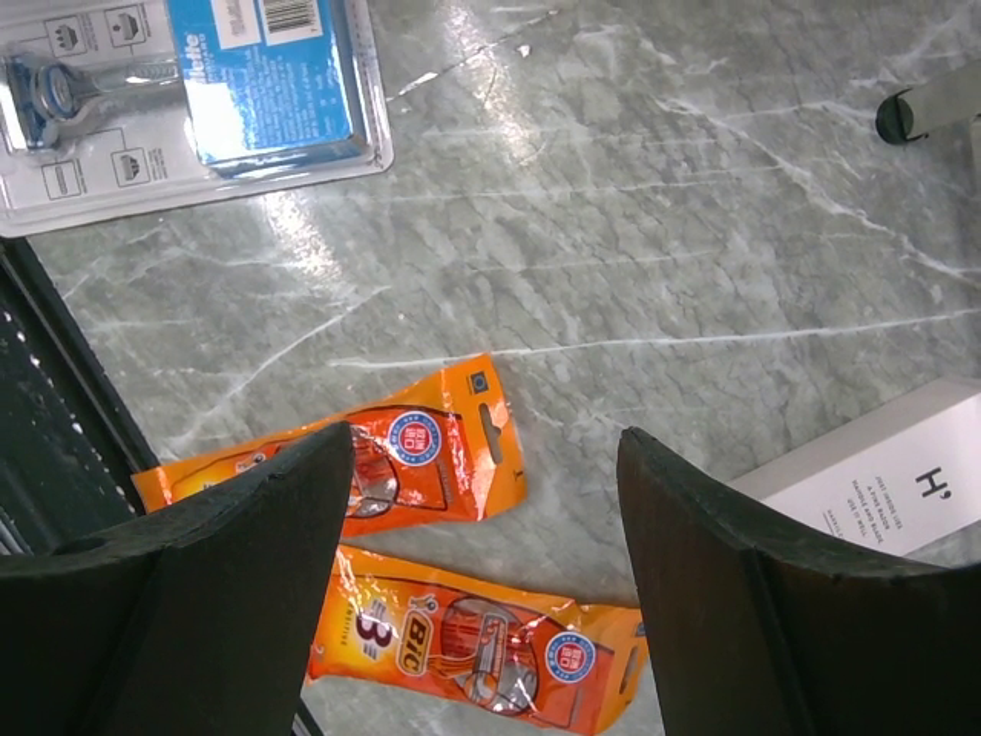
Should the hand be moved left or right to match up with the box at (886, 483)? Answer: Right
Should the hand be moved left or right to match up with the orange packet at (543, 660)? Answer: Right
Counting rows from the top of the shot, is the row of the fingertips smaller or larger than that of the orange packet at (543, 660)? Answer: Smaller
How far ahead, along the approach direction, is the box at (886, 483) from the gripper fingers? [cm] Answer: About 5.2 centimetres
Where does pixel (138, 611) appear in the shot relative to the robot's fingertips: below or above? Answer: Below
